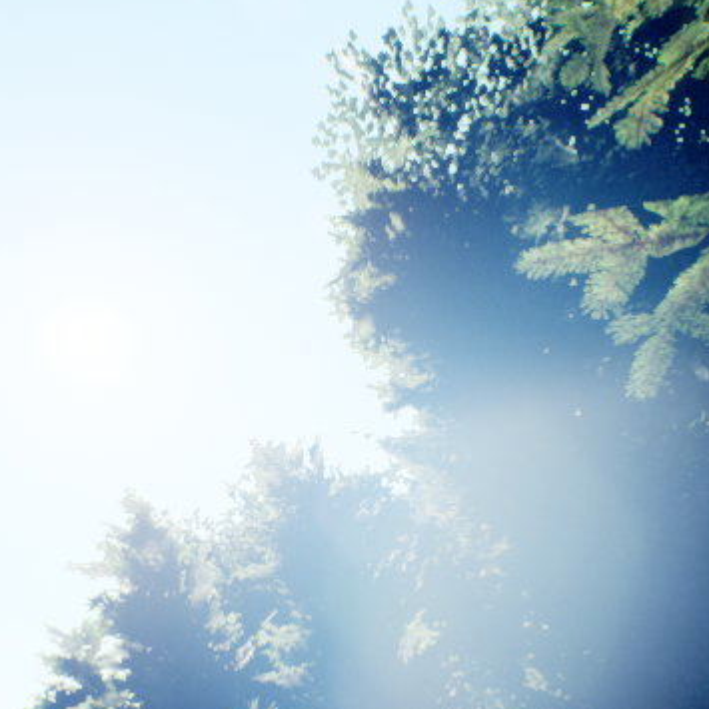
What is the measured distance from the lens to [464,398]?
10863mm

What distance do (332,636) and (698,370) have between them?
41.0 feet

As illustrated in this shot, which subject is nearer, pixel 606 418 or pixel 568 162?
pixel 606 418

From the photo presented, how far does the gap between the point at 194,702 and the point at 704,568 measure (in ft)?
36.2

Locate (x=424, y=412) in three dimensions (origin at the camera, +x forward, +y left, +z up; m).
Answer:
(11.85, -1.24, -1.16)

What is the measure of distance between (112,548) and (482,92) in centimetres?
1749

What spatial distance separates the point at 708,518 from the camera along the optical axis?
876cm

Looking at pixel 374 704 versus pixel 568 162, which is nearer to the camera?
pixel 374 704

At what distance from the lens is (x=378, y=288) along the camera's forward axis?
12.7 m

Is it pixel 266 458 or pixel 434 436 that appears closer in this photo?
pixel 434 436

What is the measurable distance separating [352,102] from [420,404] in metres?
15.3

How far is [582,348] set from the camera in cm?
1050

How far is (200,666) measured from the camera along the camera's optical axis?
13.5 metres

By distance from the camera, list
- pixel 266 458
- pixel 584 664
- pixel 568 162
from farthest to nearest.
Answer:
pixel 568 162, pixel 266 458, pixel 584 664

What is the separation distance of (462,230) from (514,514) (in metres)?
5.71

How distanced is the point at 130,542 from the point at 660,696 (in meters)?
13.6

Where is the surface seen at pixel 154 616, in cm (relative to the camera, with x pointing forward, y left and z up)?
(1453, 494, -645)

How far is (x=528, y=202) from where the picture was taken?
18.1 m

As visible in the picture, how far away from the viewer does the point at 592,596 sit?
821cm

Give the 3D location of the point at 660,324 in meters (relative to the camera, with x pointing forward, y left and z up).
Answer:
(4.32, -1.93, 0.14)

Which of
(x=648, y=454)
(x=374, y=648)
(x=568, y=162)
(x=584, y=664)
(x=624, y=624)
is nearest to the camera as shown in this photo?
(x=624, y=624)

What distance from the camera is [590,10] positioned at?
306 inches

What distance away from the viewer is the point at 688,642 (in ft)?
29.7
